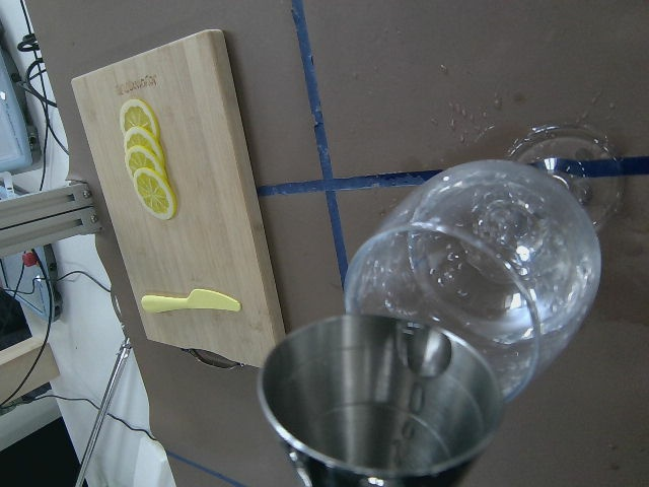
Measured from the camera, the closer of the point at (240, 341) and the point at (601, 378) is the point at (601, 378).
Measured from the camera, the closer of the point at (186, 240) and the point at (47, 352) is the point at (186, 240).
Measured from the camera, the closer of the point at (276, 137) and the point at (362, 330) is the point at (362, 330).
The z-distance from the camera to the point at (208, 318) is 52.4 centimetres.
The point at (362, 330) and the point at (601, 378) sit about 21.7 centimetres from each other.
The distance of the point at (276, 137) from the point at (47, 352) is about 104.6 centimetres.
